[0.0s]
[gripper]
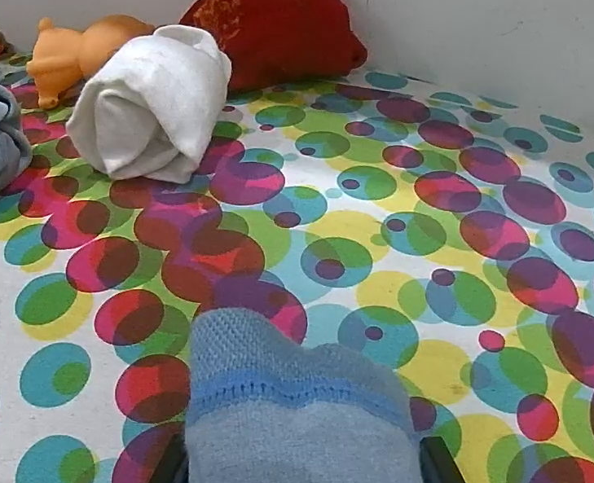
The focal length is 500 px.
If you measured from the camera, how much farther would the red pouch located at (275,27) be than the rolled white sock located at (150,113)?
57 millimetres
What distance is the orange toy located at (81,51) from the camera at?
253 millimetres
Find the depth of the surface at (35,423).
126 millimetres
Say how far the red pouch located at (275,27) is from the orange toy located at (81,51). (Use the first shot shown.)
109 millimetres
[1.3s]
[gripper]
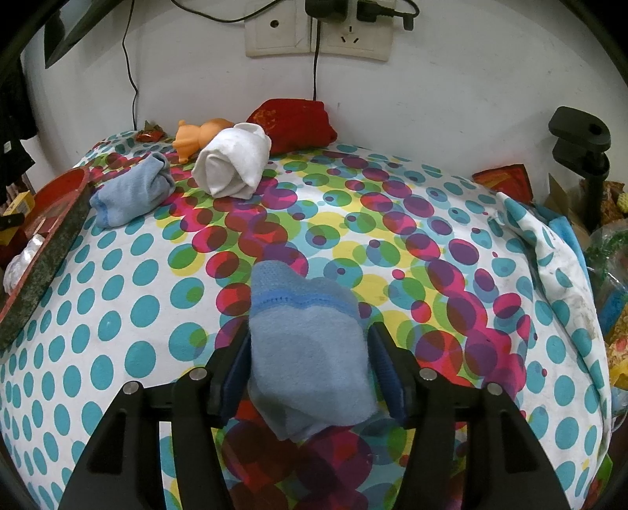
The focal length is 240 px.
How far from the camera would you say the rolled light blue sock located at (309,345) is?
80 millimetres
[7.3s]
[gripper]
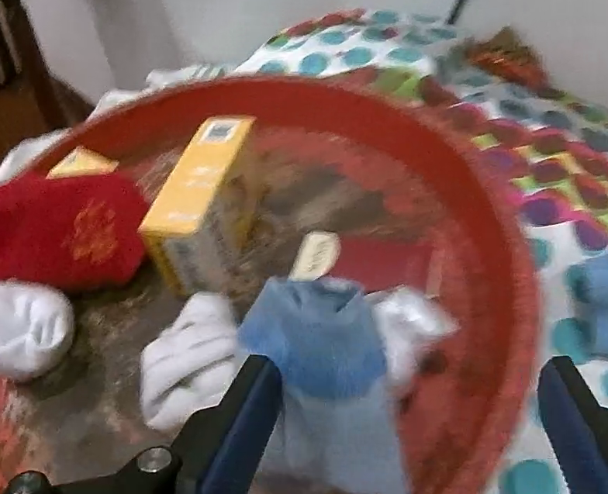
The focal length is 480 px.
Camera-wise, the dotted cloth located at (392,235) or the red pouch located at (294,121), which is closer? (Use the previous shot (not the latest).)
the dotted cloth
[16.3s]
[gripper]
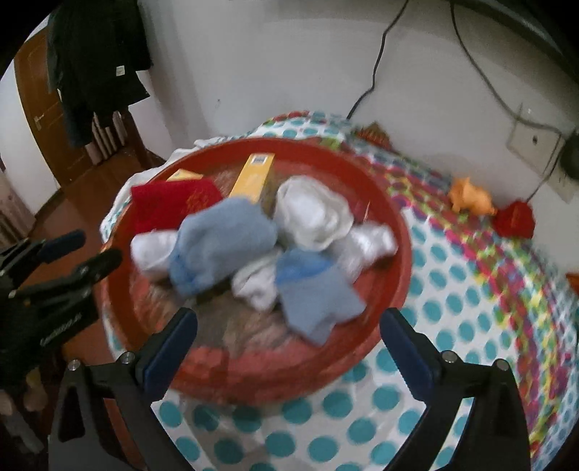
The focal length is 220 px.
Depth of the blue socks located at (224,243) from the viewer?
167 millimetres
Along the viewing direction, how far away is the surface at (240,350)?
170 millimetres
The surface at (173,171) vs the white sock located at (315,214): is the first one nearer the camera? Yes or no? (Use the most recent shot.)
no
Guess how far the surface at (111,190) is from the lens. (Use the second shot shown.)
162 millimetres
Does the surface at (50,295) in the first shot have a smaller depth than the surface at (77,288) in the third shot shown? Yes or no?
yes
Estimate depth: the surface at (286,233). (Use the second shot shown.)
173 millimetres
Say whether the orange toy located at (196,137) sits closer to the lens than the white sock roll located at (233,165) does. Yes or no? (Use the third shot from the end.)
no
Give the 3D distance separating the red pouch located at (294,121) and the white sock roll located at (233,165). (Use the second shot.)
95 millimetres
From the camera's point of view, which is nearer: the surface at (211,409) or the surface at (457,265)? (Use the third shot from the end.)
the surface at (211,409)
